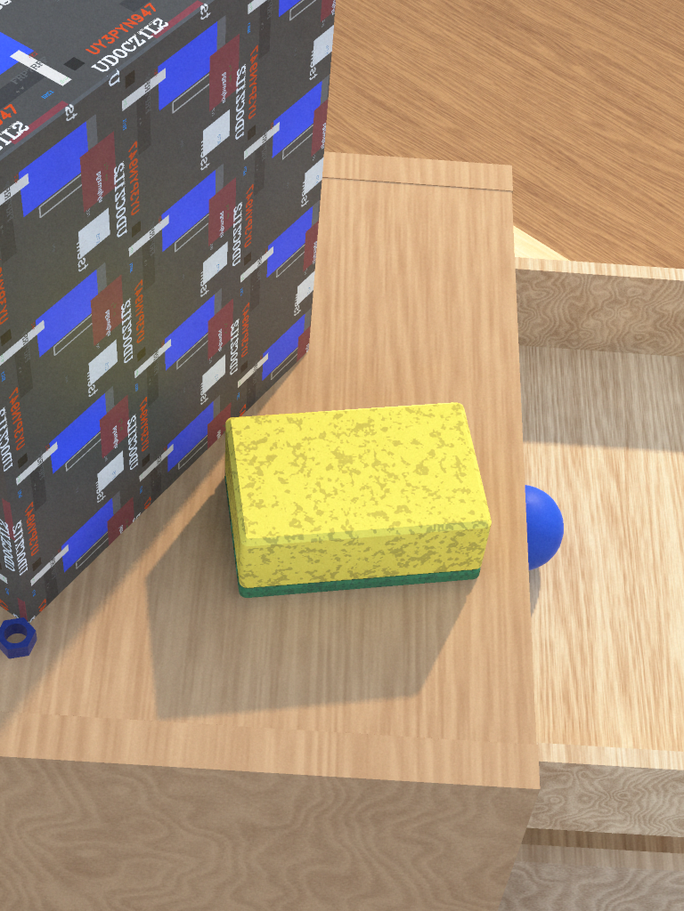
the nut at column 13, row 629 or the point at column 528, row 890 farther away: point at column 528, row 890
the sponge at column 354, row 499 camera distance (cm): 62
the point at column 323, row 731 distance from lens (cm): 60
distance camera to the point at column 176, row 713 (cm): 60
viewer distance to the point at column 622, row 379 (cm): 83
